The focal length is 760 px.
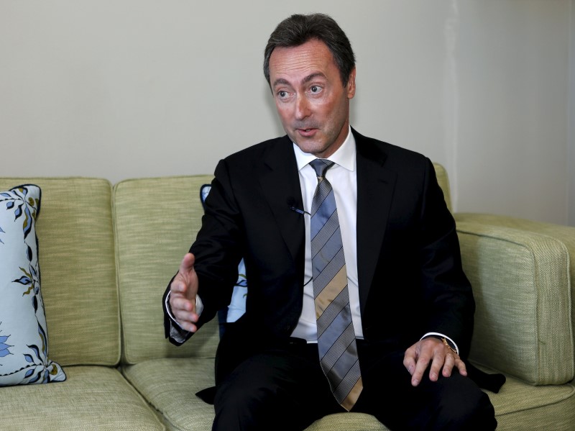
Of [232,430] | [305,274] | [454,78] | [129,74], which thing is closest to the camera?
[232,430]

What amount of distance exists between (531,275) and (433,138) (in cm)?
124

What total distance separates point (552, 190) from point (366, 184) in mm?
1680

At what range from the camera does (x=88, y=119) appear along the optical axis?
2.56 m

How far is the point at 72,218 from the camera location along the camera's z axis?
2.23 meters

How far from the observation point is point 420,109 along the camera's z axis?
3.08 meters

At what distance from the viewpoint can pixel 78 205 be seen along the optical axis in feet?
7.38

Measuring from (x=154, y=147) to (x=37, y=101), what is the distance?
419 millimetres

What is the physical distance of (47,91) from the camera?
250 centimetres

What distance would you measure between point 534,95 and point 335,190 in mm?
1619

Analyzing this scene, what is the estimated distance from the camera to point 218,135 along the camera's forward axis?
276cm

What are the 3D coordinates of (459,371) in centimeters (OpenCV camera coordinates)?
(40, 36, 176)

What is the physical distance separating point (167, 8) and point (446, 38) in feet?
3.81

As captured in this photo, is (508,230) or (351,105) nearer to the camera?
(508,230)

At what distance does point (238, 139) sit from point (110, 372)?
1.01m

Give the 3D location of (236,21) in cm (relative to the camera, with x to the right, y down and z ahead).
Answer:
(-18, -70, 274)

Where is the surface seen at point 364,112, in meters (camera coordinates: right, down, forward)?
(0.31, -0.41, 3.00)

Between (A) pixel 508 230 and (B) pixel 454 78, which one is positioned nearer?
(A) pixel 508 230

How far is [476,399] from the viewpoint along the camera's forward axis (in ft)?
5.44

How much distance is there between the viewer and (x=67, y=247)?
7.26 ft

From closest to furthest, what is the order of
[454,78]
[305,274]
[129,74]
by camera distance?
[305,274], [129,74], [454,78]

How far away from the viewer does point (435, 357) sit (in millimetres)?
1732

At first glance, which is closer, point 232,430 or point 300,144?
point 232,430
